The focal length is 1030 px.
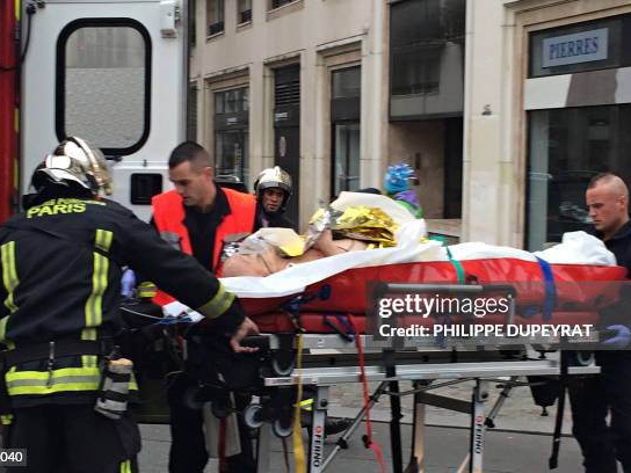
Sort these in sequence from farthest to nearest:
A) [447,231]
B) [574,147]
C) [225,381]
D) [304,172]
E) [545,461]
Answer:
[304,172]
[447,231]
[574,147]
[545,461]
[225,381]

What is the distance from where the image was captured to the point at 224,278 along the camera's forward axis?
160 inches

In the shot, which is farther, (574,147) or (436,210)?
(436,210)

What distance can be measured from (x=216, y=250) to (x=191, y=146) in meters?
0.49

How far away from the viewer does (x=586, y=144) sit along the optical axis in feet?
42.4

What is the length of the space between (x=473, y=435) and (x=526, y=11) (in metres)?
10.1

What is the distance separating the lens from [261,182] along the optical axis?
689 cm

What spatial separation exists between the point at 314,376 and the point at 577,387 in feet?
5.24

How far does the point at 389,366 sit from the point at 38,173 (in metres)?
1.58

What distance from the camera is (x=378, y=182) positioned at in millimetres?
18204

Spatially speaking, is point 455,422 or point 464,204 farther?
point 464,204

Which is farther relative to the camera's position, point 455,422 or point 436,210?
point 436,210

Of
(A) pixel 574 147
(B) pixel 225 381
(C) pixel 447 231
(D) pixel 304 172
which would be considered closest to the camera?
(B) pixel 225 381

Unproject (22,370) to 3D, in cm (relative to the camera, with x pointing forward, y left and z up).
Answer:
(351, 100, -46)

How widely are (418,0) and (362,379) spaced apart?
1357 cm

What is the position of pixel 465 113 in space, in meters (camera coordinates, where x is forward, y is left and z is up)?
(14.84, -2.16, 1.78)

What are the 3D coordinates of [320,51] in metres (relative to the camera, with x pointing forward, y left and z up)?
(20.74, -0.11, 3.73)

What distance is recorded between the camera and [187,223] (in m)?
4.77

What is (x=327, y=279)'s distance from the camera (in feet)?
13.4

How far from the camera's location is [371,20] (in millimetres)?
18328

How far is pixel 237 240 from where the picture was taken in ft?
14.6

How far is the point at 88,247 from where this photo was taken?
140 inches

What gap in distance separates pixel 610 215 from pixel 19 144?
3.52 m
